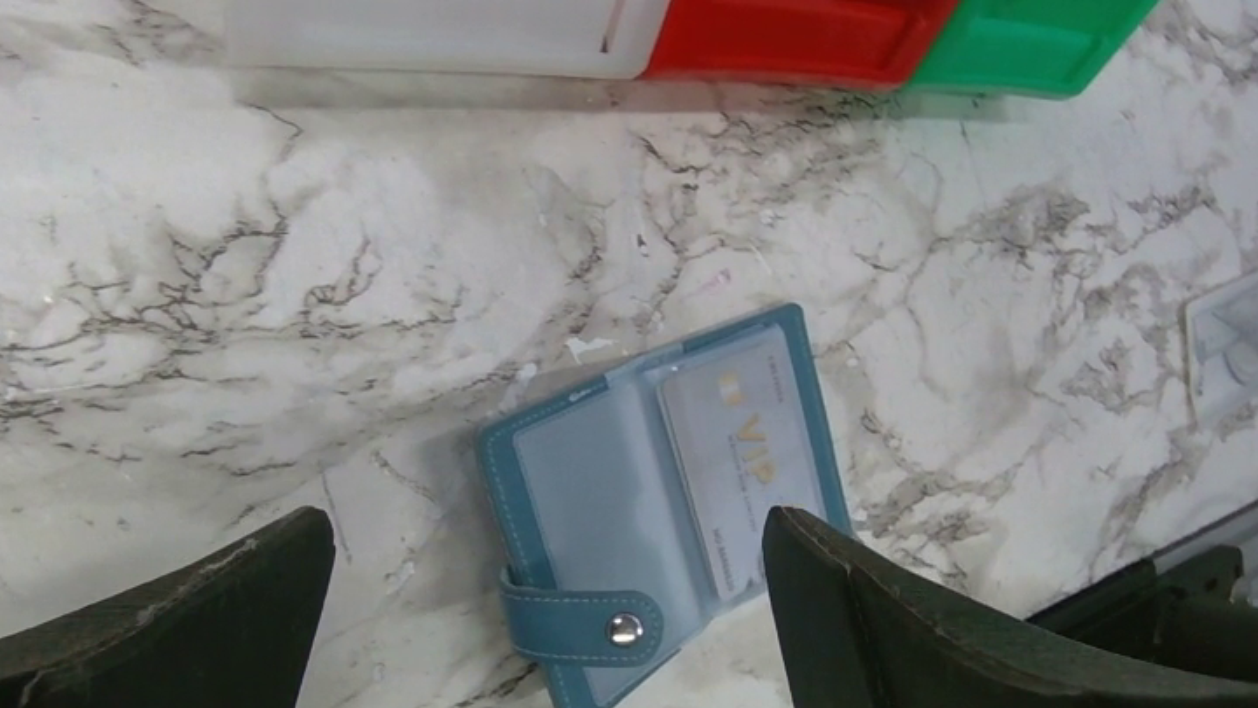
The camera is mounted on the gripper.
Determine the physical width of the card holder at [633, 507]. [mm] 98 mm
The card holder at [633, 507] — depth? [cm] 25.9 cm
